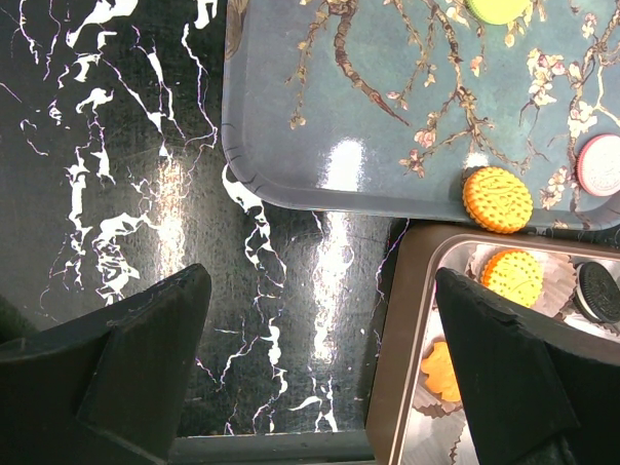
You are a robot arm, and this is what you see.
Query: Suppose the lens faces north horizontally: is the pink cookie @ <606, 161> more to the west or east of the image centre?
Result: East.
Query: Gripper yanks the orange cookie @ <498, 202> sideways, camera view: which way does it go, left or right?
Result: Left.
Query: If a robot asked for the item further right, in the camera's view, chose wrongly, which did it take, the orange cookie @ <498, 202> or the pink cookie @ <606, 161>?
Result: The orange cookie.
